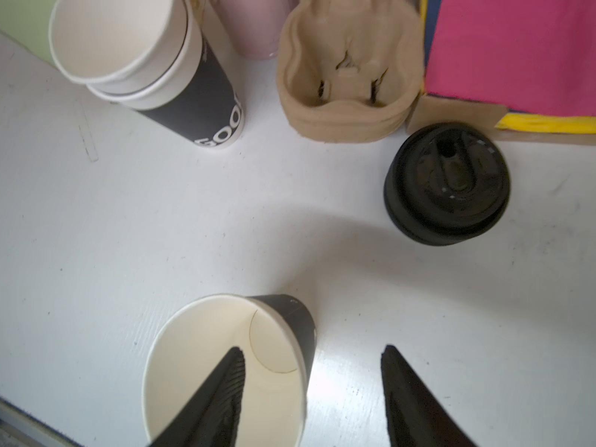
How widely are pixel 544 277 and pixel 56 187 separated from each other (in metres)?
0.502

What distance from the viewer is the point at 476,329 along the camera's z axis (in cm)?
19.9

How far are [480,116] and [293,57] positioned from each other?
0.153m

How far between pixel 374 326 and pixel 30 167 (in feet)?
1.422

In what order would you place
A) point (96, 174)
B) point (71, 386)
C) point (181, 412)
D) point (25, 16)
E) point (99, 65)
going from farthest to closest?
point (96, 174) → point (71, 386) → point (25, 16) → point (99, 65) → point (181, 412)

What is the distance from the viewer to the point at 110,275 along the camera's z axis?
274mm

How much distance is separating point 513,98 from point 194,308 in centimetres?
24.7

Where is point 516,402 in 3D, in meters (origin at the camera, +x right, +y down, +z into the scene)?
(0.168, 0.128, 0.186)

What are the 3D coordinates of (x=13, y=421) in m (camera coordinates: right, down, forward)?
(-0.286, 0.186, 0.267)

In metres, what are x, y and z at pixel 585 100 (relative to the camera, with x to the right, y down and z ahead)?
(0.195, -0.078, 0.160)

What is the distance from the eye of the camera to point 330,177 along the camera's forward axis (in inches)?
9.52

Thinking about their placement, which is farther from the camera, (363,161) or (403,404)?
(363,161)

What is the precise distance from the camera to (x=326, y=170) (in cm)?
24.4

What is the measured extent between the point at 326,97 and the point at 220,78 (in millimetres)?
90

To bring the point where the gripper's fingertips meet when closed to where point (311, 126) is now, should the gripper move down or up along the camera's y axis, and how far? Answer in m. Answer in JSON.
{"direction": "up", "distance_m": 0.119}

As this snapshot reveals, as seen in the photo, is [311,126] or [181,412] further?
[311,126]

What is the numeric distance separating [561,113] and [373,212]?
0.144m

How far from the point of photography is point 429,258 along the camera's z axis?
21.4 centimetres

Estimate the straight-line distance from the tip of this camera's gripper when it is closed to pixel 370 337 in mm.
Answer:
138

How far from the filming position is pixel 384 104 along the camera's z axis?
20.0 cm

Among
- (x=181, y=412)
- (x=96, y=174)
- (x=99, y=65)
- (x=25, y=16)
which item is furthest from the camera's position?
(x=96, y=174)

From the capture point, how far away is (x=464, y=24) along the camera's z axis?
7.33 inches

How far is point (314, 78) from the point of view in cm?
21.1

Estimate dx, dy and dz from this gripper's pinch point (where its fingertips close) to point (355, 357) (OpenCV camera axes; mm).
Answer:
(45, 57, 118)

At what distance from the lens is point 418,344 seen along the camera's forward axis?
206mm

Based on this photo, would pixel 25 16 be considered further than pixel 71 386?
No

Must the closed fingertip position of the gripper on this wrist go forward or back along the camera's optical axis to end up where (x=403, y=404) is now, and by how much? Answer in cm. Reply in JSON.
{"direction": "back", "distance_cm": 2.1}
